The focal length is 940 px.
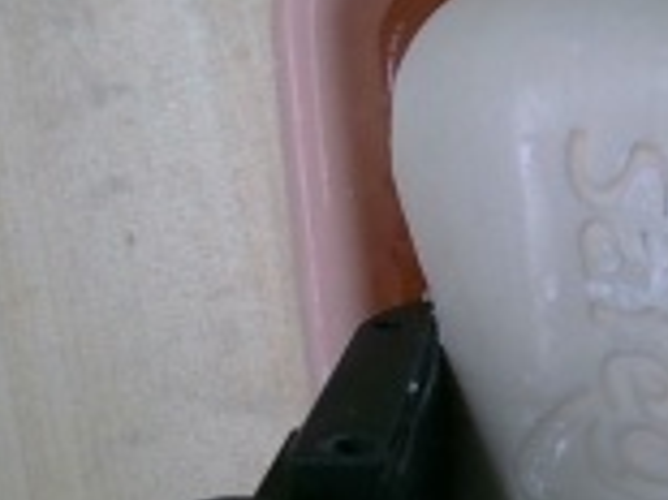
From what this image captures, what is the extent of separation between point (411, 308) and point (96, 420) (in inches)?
2.73

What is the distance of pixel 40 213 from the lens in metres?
0.156

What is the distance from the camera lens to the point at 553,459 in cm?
6.8

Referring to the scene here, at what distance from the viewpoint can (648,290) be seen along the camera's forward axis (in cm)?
6.7

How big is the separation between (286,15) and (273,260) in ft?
0.147

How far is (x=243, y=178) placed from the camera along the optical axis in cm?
14.9

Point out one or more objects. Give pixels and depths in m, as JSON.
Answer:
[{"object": "pink soap dish", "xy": [329, 131], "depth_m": 0.112}]

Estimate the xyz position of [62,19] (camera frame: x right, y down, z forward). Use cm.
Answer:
(-4.0, -3.5, 15.6)

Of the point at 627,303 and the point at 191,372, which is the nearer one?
the point at 627,303

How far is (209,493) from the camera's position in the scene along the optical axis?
14.9 centimetres

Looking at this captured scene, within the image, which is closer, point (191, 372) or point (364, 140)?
point (364, 140)

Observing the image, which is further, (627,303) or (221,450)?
(221,450)

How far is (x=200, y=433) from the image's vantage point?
0.149 metres

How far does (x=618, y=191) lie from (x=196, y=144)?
93mm

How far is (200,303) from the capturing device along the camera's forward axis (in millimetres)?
150

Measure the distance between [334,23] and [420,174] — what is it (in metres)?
0.039

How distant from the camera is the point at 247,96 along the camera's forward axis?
5.86 inches

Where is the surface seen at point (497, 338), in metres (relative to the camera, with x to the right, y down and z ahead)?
(0.013, 0.007, 0.072)
